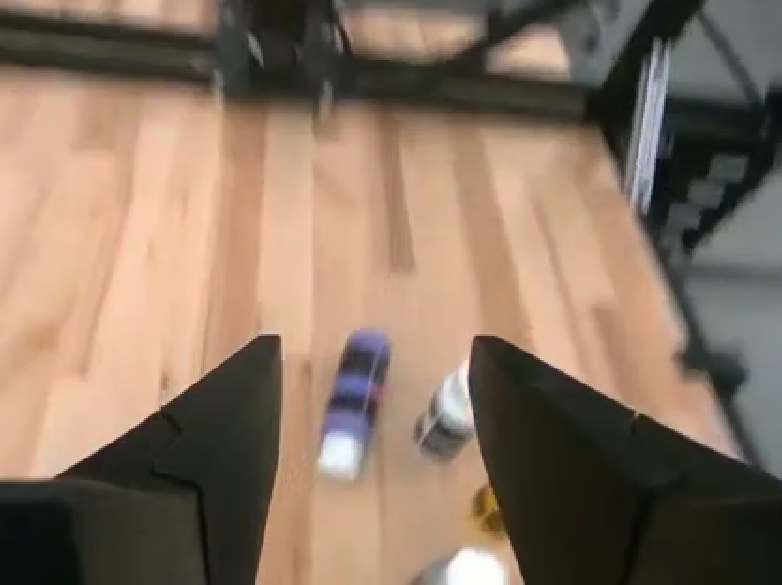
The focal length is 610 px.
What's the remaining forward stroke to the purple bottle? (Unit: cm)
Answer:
24.2 centimeters.
